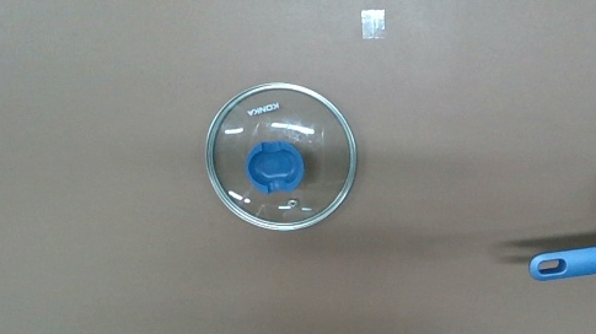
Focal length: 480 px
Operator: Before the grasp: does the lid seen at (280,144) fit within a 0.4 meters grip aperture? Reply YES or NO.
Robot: YES
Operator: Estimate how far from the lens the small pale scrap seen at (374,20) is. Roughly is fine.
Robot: about 52 centimeters
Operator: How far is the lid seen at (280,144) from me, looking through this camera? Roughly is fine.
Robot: about 50 centimeters
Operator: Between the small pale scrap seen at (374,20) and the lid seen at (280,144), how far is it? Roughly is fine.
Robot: about 17 centimeters
